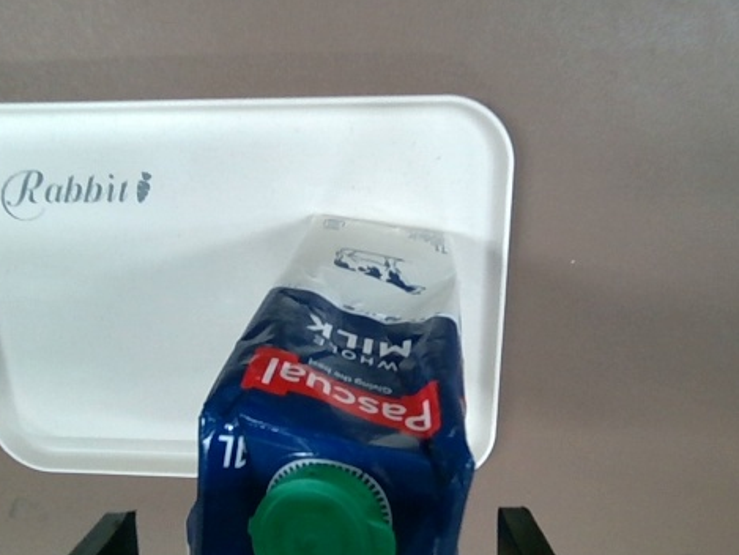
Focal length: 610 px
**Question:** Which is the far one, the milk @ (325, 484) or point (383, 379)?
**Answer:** point (383, 379)

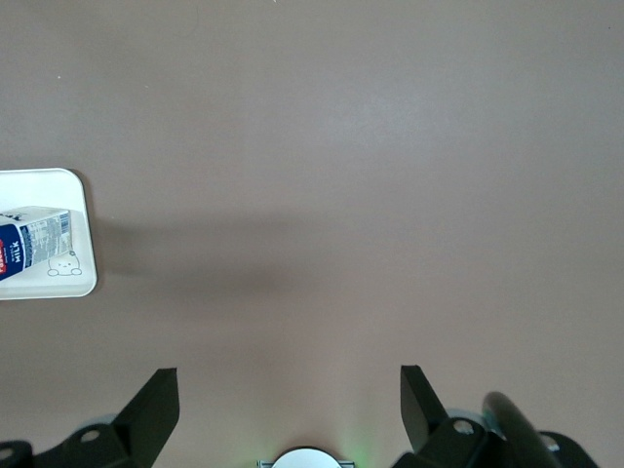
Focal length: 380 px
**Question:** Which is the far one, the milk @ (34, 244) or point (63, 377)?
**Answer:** point (63, 377)

